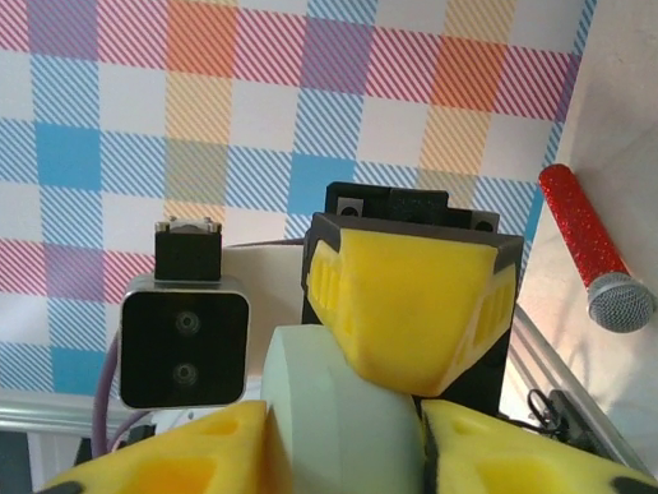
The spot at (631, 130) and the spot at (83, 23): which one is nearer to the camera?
Pretty sure it's the spot at (631, 130).
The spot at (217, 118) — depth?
The spot at (217, 118) sits about 26.5 inches away.
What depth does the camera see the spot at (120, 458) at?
2.7 inches, roughly.
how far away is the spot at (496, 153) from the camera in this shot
The spot at (496, 153) sits about 27.1 inches away.
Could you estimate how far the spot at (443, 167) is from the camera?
Close to 27.4 inches.
